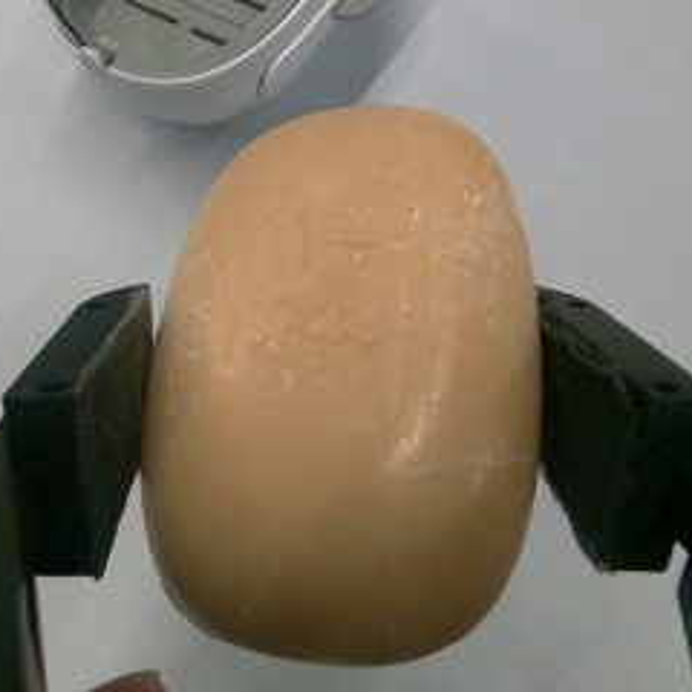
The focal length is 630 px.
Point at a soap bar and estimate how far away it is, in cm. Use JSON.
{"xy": [338, 433], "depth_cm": 7.8}
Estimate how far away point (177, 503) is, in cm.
8.5
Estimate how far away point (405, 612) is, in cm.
7.8
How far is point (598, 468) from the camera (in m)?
0.08
